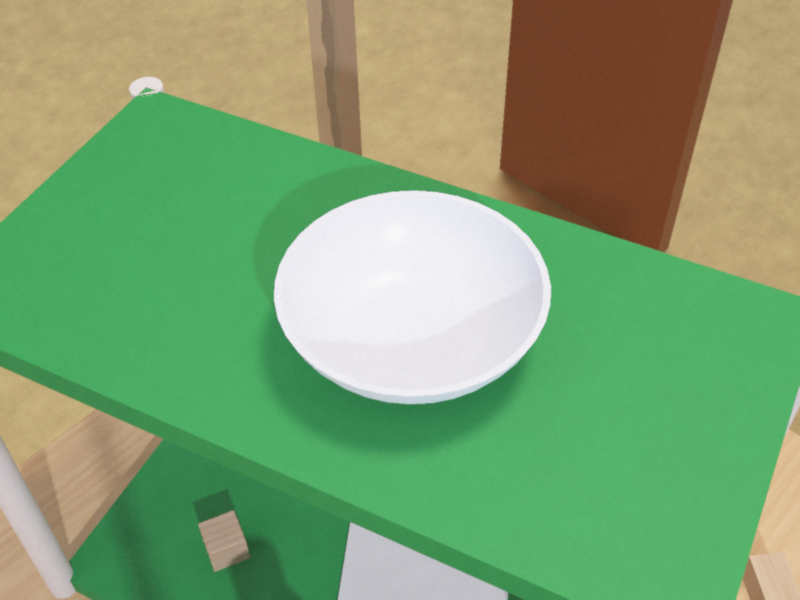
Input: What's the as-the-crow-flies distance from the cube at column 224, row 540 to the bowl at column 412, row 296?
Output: About 279 mm, straight-line.
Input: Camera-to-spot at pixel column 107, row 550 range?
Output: I'd estimate 695 mm.
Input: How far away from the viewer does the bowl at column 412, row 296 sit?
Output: Maybe 477 mm.
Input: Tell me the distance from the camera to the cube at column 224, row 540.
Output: It's about 671 mm away.
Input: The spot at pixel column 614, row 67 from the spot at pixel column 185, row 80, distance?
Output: Around 1042 mm.
